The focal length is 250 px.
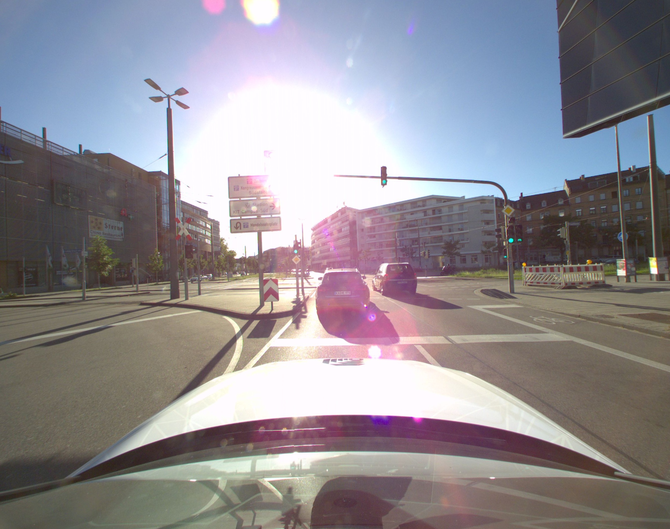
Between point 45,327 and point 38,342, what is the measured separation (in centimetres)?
331

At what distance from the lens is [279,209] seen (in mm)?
9613

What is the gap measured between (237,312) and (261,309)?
76 centimetres

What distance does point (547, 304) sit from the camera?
8.37 meters

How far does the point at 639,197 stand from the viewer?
59874 millimetres

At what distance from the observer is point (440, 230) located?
7187 centimetres

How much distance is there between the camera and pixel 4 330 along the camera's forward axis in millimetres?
8196

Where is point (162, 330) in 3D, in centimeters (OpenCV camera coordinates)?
(-476, 179, 671)

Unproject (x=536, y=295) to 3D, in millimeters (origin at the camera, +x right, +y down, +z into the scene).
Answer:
(7922, 1302, 10094)

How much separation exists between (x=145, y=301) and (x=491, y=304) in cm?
1890

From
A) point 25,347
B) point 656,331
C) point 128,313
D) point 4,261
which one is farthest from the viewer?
point 4,261

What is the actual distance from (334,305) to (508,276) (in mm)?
21860

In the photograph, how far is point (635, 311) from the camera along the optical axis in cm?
653

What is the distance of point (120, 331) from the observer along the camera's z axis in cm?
700

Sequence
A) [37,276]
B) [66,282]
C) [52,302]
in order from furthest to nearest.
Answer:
[66,282]
[37,276]
[52,302]

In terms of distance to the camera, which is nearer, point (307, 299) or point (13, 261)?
point (307, 299)

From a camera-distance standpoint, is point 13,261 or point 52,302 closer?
point 52,302

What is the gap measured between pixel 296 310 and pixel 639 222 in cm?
8967

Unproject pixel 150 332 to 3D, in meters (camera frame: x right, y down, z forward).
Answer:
(-5.08, 1.83, 6.71)

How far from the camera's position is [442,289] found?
46.1 feet

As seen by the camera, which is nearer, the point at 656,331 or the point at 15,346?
the point at 656,331

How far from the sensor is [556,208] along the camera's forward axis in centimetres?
6861

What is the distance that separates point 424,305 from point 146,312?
1148 centimetres
